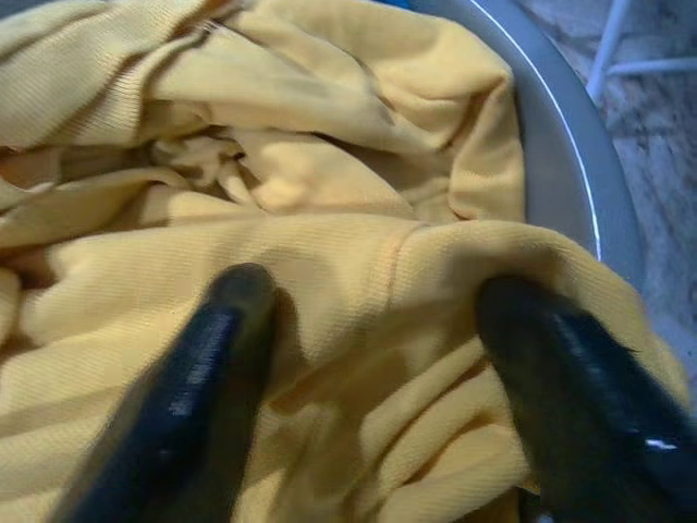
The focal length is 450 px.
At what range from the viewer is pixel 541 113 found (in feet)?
0.466

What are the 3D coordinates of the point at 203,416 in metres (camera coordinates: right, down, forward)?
(-0.020, 0.021, 0.061)

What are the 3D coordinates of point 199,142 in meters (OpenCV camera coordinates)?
(-0.049, -0.039, 0.144)

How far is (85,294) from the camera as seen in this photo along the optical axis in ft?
0.362

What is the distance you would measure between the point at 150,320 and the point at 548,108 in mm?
132

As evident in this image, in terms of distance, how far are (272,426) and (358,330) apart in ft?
0.097

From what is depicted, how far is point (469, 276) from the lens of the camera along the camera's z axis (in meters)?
0.095

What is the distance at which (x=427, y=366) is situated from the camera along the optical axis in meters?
0.104

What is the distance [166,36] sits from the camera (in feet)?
0.427

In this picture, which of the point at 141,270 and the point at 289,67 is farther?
the point at 289,67

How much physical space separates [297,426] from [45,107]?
10.4 centimetres

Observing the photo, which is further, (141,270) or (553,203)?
(553,203)

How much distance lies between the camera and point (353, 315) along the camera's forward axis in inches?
3.72

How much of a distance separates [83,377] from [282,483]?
53 millimetres

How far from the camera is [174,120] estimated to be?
0.447 feet

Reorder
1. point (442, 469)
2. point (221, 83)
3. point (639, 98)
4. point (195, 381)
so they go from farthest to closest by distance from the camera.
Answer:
point (639, 98) > point (221, 83) > point (442, 469) > point (195, 381)

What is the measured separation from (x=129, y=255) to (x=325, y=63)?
0.087 metres

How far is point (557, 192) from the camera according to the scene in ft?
0.458

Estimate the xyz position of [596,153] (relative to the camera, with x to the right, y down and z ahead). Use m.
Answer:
(0.072, -0.032, 0.130)

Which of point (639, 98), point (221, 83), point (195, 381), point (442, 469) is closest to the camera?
point (195, 381)

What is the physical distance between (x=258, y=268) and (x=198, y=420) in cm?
4.3

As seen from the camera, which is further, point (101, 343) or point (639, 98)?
point (639, 98)

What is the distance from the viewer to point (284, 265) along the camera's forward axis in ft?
0.344
